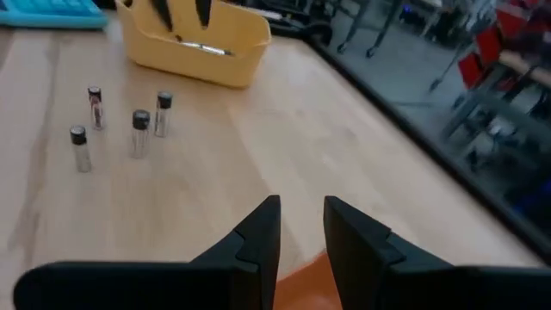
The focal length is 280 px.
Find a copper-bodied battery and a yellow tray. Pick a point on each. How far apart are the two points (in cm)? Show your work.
Copper-bodied battery: pixel (95, 91), depth ≈ 24.9 cm
Yellow tray: pixel (236, 34), depth ≈ 46.7 cm
Gap across the image ≈ 17.5 cm
Depth gap = 46.7 - 24.9 = 21.8 cm
Total distance = √(gap across the image² + depth gap²) = √(17.5² + 21.8²) = 28.0 cm
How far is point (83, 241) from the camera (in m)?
0.19
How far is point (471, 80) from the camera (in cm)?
289.1
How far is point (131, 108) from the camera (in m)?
0.31
